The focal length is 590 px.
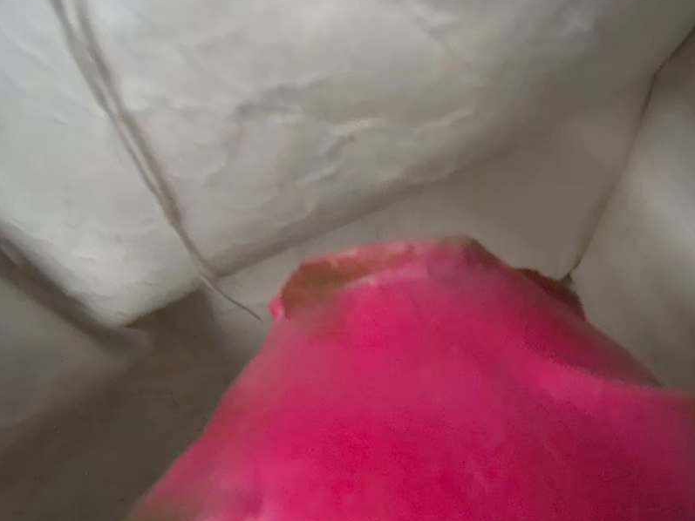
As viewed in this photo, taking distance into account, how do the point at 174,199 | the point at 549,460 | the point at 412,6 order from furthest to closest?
the point at 174,199, the point at 412,6, the point at 549,460

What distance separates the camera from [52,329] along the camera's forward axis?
0.434 ft

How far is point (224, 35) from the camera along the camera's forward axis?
8.2 centimetres

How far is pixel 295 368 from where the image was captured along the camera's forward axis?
0.070 m

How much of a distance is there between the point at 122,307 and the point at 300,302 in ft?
0.227

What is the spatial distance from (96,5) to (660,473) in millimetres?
82

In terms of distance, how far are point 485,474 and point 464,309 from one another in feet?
0.062

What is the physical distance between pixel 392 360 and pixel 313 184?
48 mm

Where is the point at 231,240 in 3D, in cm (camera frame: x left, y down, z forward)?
(2.0, -0.2, 11.6)

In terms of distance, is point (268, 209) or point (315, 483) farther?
point (268, 209)

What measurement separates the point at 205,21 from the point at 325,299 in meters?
0.035

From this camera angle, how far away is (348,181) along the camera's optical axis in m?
0.105

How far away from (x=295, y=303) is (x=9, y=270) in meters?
0.076

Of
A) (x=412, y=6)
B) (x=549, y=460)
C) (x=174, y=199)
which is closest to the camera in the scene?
(x=549, y=460)

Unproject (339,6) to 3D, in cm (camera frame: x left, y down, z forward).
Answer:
(0.0, -2.7, 7.7)

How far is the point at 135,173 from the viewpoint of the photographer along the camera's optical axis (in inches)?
3.99

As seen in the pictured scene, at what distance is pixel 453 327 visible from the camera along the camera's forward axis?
6.4 cm

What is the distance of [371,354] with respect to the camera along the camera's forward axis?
0.065m

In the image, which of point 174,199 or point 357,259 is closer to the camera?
point 357,259

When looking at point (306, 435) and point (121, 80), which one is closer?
point (306, 435)

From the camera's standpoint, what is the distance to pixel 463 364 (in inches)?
2.39

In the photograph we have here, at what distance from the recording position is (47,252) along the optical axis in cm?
11.9

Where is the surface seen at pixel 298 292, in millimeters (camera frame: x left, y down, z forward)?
(5, 4, 75)
